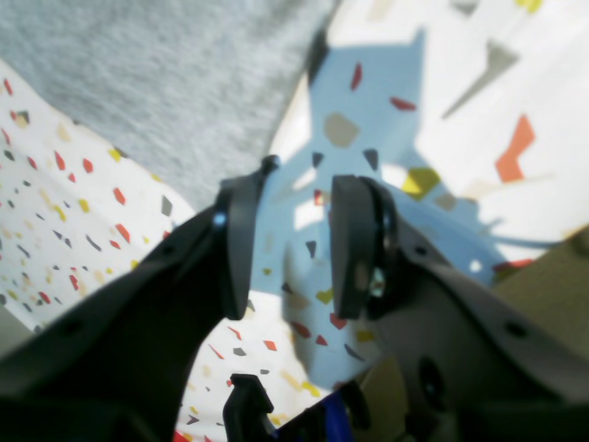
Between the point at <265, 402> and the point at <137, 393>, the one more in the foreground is the point at <137, 393>.
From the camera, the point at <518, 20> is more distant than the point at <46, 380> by 4cm.
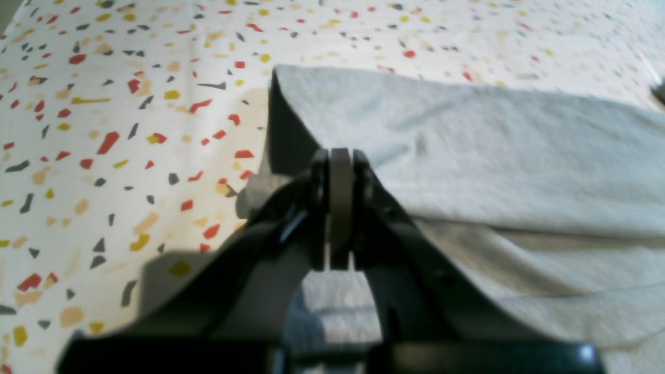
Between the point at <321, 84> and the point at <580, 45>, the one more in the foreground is the point at <321, 84>.
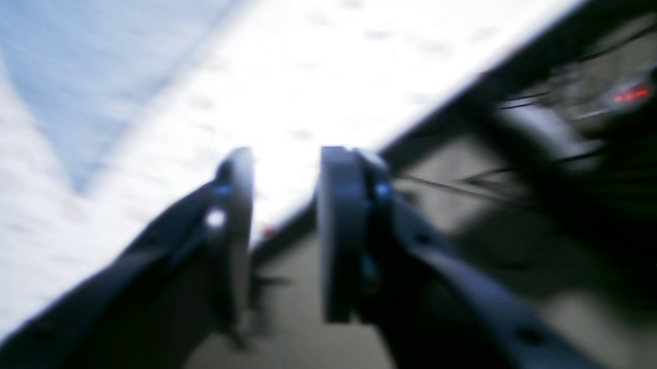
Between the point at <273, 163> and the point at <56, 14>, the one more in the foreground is the point at <273, 163>.
